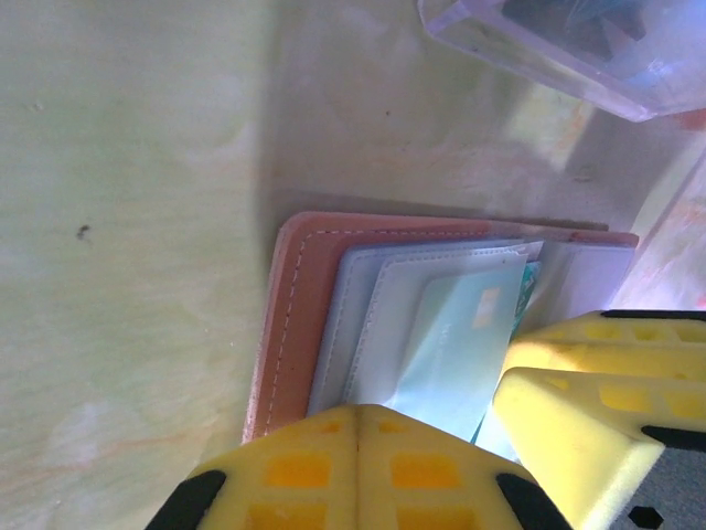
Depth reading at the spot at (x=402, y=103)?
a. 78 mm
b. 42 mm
a
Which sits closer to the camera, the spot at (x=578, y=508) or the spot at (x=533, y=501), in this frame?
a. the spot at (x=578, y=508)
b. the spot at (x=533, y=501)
b
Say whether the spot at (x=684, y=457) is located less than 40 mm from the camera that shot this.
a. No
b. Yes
a
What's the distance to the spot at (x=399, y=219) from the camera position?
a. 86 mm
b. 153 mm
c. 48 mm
a
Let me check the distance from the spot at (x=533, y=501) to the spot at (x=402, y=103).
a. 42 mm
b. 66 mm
b
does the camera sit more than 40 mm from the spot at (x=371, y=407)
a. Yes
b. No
a
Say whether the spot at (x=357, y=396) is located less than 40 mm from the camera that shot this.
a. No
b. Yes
a
